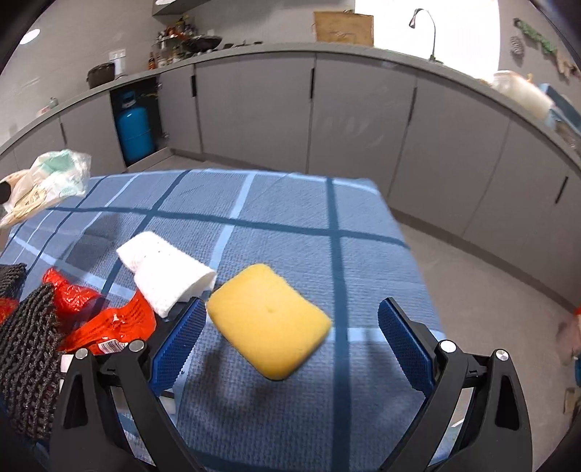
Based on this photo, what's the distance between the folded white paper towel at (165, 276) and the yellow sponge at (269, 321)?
8.2 centimetres.
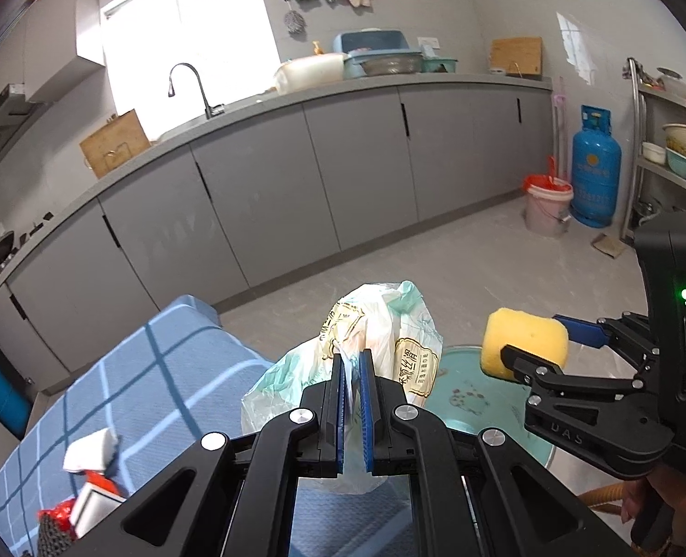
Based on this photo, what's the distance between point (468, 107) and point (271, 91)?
100.3 centimetres.
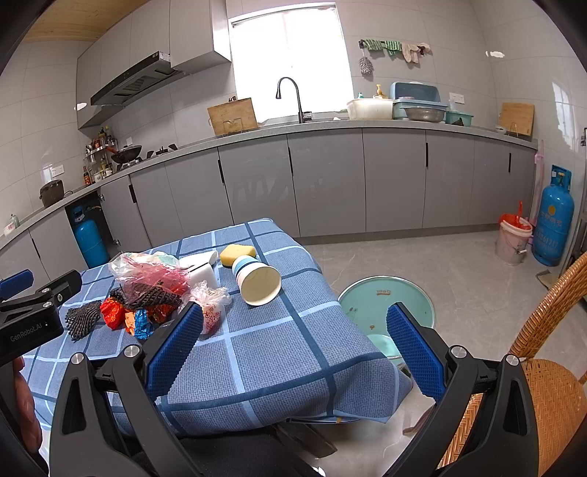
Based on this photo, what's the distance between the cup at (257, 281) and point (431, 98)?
176.8 centimetres.
